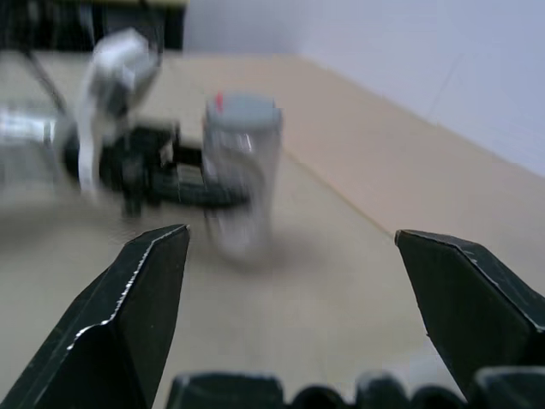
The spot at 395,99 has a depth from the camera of 72.2 cm.
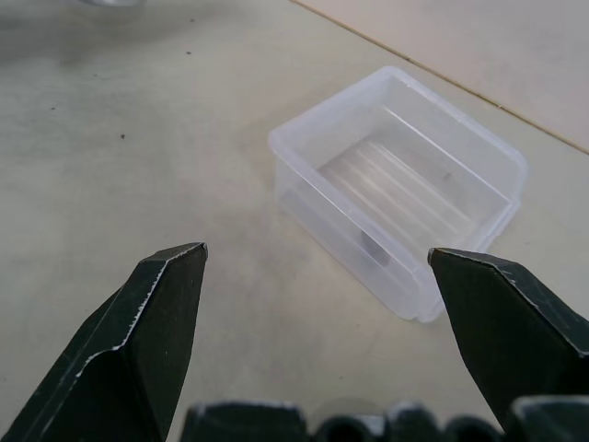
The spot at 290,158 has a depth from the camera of 16.7 cm.
